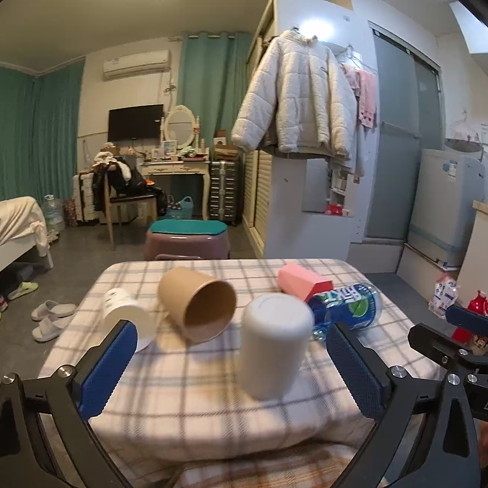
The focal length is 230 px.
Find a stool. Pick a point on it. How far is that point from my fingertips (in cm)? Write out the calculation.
Where the fingertips would meet: pixel (230, 317), depth ~ 13.1 cm
Stool: pixel (169, 239), depth ~ 82.2 cm
Forward = object depth - fingertip depth = 82.2 - 13.1 = 69.1 cm
Right of the fingertips ~ -22.2 cm
Down from the fingertips ~ -9.9 cm
Total distance = sqrt(forward**2 + right**2 + down**2) = sqrt(69.1**2 + (-22.2)**2 + (-9.9)**2) = 73.3 cm
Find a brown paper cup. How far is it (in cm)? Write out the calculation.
Pixel: (201, 302)
Opposite edges: (158, 293), (231, 319)
Size in pixels = sqrt((231 - 158)**2 + (319 - 293)**2) = 77 px
Physical size ~ 11.0 cm
Depth = focal length * physical size / size in pixels = 230 * 11.0 / 77 = 32.9 cm
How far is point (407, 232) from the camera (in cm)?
148.0
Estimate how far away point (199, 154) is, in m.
2.392
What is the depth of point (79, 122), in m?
2.239
